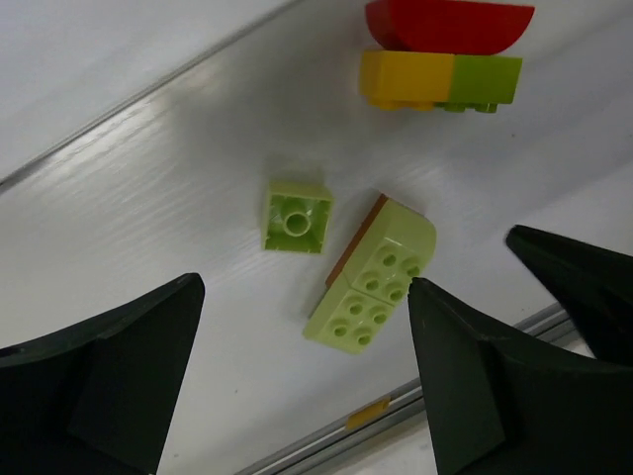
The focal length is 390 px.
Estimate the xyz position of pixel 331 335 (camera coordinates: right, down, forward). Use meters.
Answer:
(0.008, 0.052, 0.215)

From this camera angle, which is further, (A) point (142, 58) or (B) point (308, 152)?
(B) point (308, 152)

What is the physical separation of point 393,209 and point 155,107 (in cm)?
12.5

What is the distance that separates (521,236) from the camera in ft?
0.42

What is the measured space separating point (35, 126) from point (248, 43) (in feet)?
0.33

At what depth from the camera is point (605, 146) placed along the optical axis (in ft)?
0.74

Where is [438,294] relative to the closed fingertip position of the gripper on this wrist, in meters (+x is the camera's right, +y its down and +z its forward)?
(0.044, 0.000, -0.029)

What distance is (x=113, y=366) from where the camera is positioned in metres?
0.09

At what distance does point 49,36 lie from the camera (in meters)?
0.15

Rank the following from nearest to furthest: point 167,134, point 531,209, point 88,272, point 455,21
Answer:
point 455,21
point 167,134
point 88,272
point 531,209

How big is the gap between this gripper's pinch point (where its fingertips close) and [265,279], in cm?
8.0

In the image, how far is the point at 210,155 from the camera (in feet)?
0.62

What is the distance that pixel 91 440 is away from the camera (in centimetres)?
7.7

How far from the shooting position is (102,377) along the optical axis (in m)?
0.08

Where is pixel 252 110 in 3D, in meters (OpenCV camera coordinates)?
(-0.030, -0.062, 0.184)

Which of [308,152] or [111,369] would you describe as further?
[308,152]

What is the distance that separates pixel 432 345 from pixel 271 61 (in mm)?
139

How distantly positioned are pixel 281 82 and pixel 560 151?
0.541 feet

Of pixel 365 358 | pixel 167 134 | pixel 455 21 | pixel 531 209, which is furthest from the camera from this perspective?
pixel 365 358

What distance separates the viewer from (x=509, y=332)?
0.299ft

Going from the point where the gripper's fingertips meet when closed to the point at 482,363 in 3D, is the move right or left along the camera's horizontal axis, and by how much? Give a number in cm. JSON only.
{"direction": "right", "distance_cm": 4.2}

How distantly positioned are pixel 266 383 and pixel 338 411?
63 mm

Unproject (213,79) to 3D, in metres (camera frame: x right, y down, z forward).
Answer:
(-0.047, -0.073, 0.175)

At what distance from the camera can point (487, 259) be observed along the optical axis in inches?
9.77

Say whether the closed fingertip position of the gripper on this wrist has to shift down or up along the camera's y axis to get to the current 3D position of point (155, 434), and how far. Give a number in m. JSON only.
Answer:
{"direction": "down", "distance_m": 0.038}

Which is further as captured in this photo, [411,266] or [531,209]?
[531,209]

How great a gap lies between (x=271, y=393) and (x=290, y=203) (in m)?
0.15
